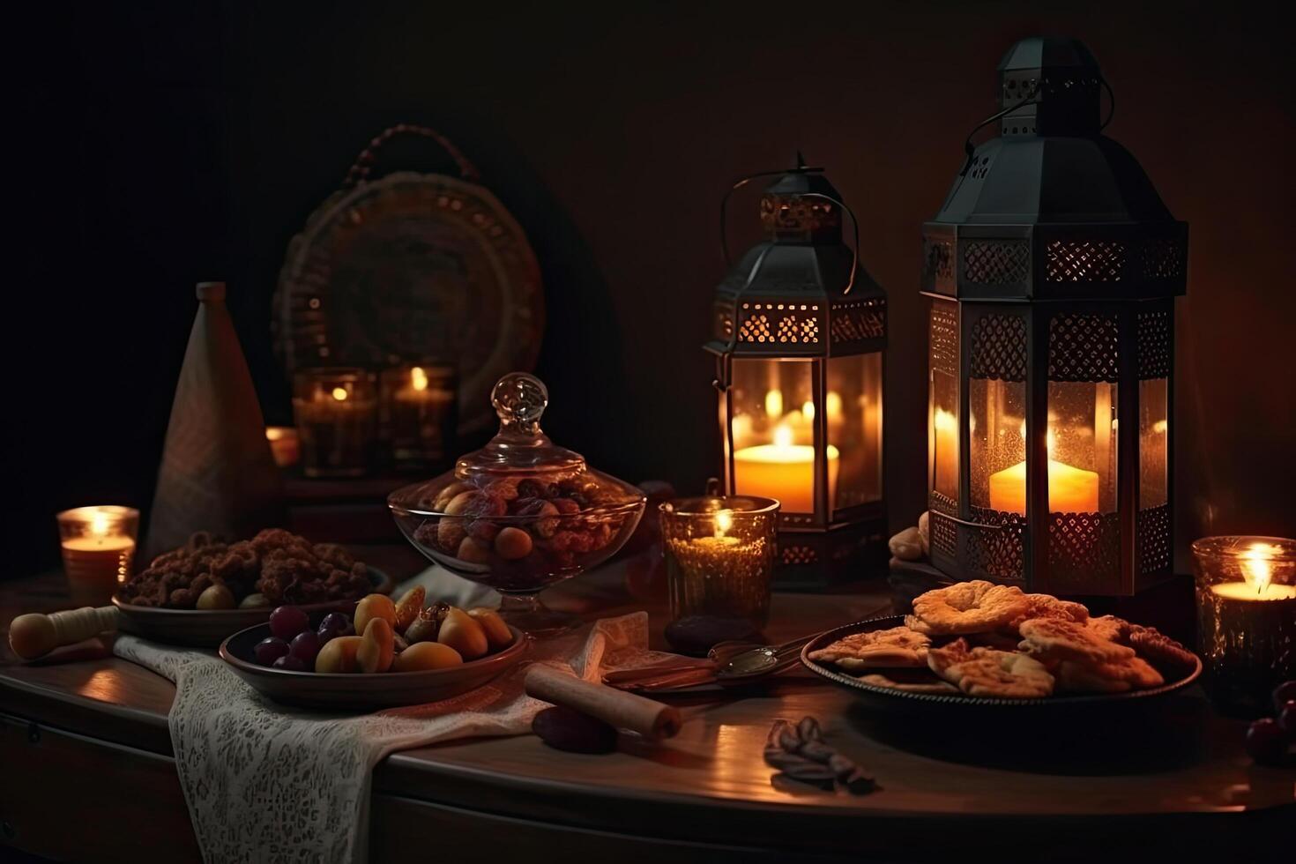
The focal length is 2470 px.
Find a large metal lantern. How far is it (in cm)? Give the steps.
Location: (1051, 345)
Edge pixels: (1051, 41), (1051, 590)
Size in pixels = 590 - 41 = 549 px
Real size ~ 34.8 cm
Depth = focal length * real size / size in pixels = 2470 * 34.8 / 549 = 156.6 cm
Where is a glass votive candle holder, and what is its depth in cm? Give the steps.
Location: (718, 568)
Edge pixels: (703, 651), (727, 497)
Size in pixels = sqrt((727 - 703)**2 + (651 - 497)**2) = 156 px
Real size ~ 10.4 cm
Depth = focal length * real size / size in pixels = 2470 * 10.4 / 156 = 164.7 cm
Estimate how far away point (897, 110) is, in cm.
188.7
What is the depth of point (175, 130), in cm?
211.0
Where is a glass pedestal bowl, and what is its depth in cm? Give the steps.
Location: (520, 513)
Edge pixels: (393, 493), (621, 544)
Size in pixels = sqrt((621 - 393)**2 + (544 - 493)**2) = 234 px
Real size ~ 15.6 cm
Depth = focal length * real size / size in pixels = 2470 * 15.6 / 234 = 164.7 cm
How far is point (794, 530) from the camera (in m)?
1.77
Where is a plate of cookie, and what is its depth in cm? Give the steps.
Location: (1000, 654)
Edge pixels: (805, 646), (1198, 659)
Size in pixels = sqrt((1198 - 805)**2 + (659 - 646)**2) = 393 px
Real size ~ 22.6 cm
Depth = focal length * real size / size in pixels = 2470 * 22.6 / 393 = 142.0 cm
